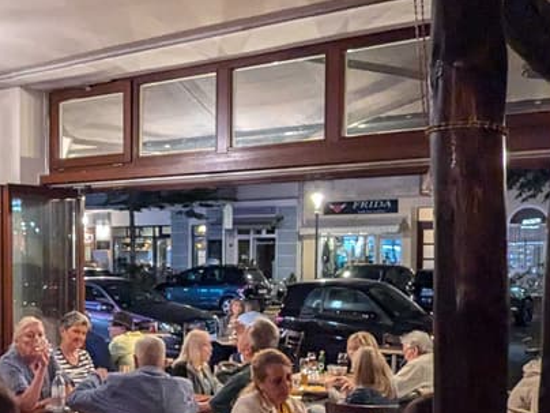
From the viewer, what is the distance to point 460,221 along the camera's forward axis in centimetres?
150

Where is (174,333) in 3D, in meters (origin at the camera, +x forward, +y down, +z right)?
(13.38, 2.34, -1.88)

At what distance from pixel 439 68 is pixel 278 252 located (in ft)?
69.8

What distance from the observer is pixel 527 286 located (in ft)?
48.1

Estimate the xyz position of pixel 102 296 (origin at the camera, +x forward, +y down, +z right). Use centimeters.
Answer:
(1341, 168, -324)

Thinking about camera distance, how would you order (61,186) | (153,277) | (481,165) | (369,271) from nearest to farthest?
1. (481,165)
2. (61,186)
3. (369,271)
4. (153,277)

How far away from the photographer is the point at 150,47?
18.2 ft

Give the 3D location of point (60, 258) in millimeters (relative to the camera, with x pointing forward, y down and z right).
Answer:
(7249, 522, -2186)

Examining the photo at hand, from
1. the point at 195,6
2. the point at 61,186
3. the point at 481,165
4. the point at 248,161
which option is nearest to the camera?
the point at 481,165

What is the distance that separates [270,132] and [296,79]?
460 mm

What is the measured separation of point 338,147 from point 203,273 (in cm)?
1259

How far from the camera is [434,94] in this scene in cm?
154

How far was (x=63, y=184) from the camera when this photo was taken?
22.7 ft

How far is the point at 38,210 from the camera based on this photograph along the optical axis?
23.3 ft

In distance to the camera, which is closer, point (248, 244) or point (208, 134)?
point (208, 134)

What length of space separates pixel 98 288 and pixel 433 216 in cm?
1268

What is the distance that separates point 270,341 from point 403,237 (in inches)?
552

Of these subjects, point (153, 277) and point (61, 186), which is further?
point (153, 277)

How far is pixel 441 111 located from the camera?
153 centimetres

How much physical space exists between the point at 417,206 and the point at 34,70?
13.4 metres

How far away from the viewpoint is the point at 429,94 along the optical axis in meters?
1.59

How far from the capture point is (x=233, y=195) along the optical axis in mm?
22864

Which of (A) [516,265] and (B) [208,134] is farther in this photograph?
(A) [516,265]
